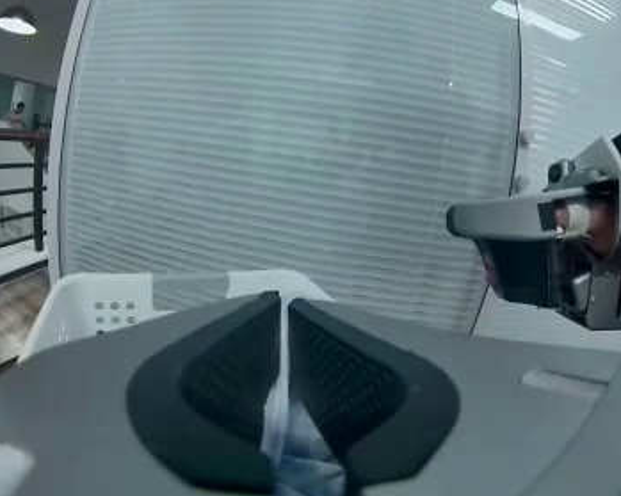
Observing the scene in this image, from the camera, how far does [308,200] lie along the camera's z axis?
56.0 cm

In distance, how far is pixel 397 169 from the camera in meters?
0.535

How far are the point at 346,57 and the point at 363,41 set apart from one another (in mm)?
55

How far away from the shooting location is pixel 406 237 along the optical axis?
581 mm

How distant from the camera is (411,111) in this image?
49.4cm

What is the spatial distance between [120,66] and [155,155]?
26.3cm

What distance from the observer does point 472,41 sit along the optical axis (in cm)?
43.8

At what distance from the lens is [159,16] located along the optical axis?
420 millimetres

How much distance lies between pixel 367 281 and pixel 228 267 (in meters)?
0.315

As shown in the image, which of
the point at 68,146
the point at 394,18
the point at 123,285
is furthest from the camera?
the point at 68,146

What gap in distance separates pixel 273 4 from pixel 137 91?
15.29 inches

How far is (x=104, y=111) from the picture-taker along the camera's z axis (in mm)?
499

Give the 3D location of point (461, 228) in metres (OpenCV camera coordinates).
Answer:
(0.122, -0.011, 0.207)

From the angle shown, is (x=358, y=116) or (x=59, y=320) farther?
(x=358, y=116)

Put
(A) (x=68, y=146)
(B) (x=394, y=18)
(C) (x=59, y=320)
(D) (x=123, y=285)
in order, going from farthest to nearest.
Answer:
1. (A) (x=68, y=146)
2. (B) (x=394, y=18)
3. (D) (x=123, y=285)
4. (C) (x=59, y=320)

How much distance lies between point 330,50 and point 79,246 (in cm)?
84.8

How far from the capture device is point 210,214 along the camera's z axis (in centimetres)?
57.7

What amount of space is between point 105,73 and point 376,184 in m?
0.728

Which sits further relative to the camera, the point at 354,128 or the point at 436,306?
the point at 436,306

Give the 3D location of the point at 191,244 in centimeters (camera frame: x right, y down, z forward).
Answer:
(-27.8, 0.1, 60.4)

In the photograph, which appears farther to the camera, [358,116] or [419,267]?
[419,267]

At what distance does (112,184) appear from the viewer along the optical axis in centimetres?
56.3

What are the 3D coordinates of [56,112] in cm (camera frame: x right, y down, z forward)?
(-69.7, -31.8, 47.8)
